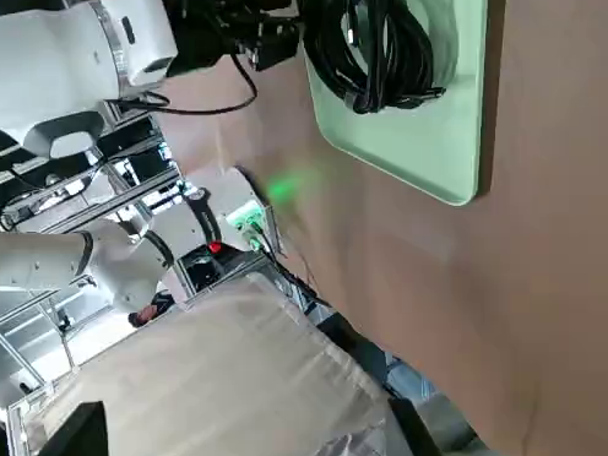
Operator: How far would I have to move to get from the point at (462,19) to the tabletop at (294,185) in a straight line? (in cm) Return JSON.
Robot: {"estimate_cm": 51.4}
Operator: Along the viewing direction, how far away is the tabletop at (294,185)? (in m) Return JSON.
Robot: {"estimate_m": 0.888}
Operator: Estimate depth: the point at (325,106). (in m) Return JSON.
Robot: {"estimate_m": 0.654}
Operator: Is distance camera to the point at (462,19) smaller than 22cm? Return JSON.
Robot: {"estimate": false}
